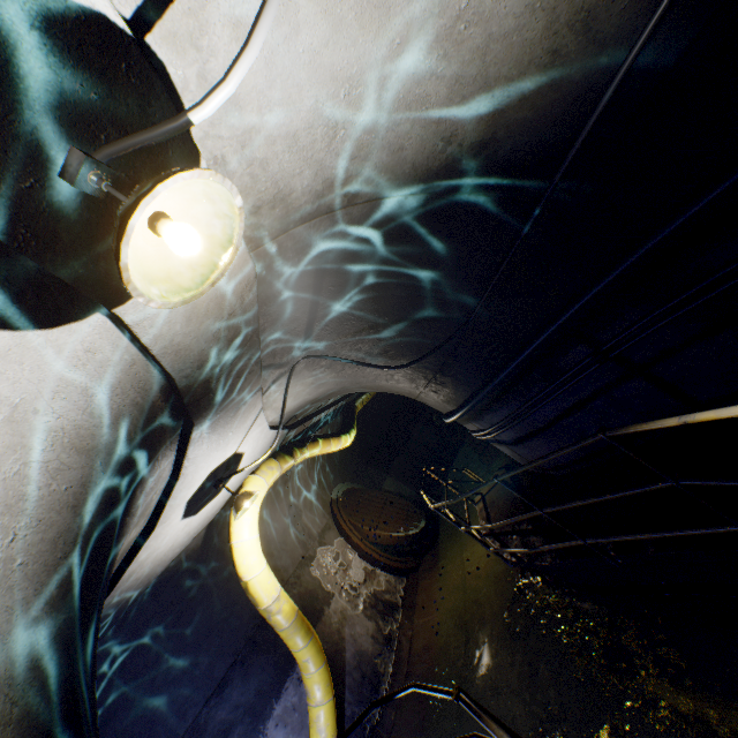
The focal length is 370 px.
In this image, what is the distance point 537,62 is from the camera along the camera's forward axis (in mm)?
1885

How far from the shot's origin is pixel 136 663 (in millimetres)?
5211

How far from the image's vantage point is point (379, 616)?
7879mm

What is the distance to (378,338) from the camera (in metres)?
4.46

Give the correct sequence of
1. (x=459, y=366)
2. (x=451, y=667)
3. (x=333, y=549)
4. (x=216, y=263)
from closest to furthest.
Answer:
1. (x=216, y=263)
2. (x=459, y=366)
3. (x=451, y=667)
4. (x=333, y=549)

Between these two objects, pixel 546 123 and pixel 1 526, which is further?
pixel 546 123

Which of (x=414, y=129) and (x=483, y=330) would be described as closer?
(x=414, y=129)

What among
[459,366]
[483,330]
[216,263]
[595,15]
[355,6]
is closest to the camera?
[216,263]

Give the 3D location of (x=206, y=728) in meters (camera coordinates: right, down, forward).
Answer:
(-2.43, 5.38, 5.53)

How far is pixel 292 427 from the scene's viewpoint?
691 centimetres

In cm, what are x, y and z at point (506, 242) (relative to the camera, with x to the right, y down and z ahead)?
(116, -107, 312)

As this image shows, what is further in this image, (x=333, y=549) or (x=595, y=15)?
(x=333, y=549)

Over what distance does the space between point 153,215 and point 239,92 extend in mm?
877

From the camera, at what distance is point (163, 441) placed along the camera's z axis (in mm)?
3021

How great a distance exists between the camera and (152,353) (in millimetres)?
2178

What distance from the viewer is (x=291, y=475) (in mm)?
8570

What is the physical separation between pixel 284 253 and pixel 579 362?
3009 mm

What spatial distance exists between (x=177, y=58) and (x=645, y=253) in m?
2.93

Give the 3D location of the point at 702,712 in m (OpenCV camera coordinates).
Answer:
(2.68, 2.76, 2.97)

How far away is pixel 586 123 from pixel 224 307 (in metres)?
2.43

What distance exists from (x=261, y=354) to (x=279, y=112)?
234 centimetres

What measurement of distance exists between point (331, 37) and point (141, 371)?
81.0 inches

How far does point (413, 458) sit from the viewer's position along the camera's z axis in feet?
51.8
